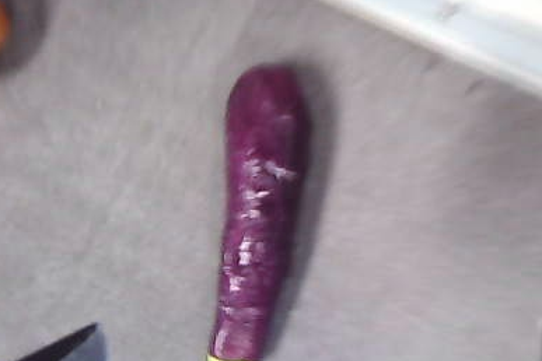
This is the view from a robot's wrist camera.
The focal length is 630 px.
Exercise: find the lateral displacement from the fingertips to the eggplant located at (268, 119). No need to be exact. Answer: Something like 1in left.
